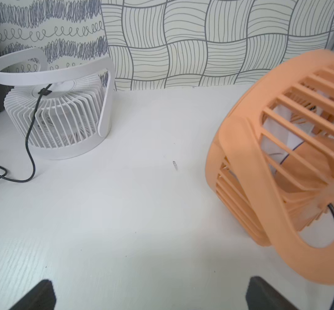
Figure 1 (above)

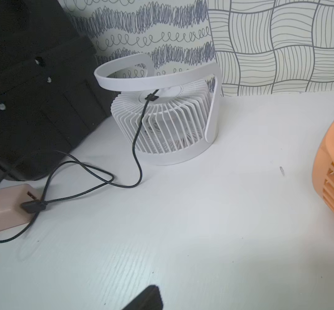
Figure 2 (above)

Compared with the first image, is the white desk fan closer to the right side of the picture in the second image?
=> yes
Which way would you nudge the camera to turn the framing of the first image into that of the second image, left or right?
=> left
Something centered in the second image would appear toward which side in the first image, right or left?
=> left
